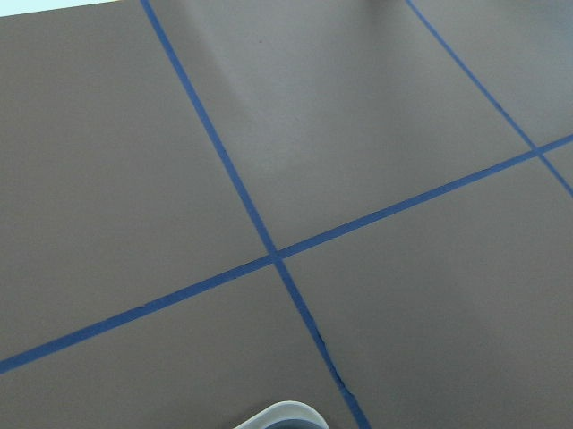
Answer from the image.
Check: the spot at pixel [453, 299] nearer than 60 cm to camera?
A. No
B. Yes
B
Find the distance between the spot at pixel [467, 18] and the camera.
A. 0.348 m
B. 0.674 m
B
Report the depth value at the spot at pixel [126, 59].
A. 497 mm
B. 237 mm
A
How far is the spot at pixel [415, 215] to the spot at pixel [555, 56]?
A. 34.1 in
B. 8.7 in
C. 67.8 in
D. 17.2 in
D
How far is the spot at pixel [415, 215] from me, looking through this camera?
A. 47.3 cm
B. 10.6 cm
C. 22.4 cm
A
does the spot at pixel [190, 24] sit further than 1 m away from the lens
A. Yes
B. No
B
